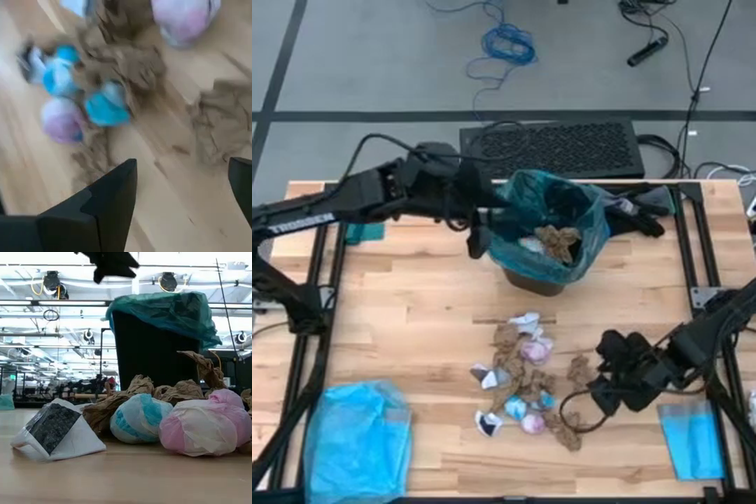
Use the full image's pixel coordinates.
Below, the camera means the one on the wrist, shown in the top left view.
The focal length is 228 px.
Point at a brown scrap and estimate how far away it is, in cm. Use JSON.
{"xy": [227, 122], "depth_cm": 18.1}
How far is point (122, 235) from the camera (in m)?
0.079
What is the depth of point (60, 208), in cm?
6.0
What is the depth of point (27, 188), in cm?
25.7
